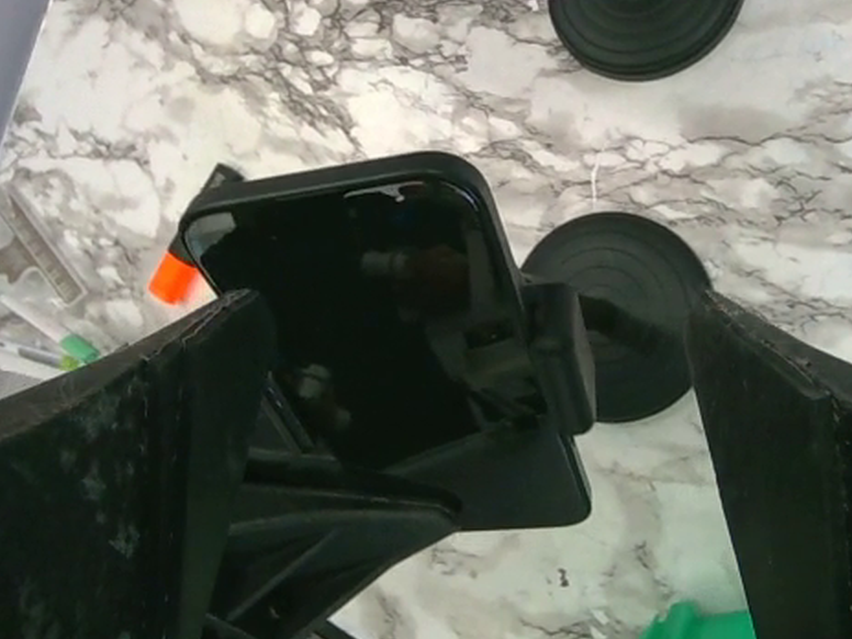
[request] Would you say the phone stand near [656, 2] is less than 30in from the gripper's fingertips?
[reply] Yes.
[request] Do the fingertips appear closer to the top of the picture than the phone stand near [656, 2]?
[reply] No.
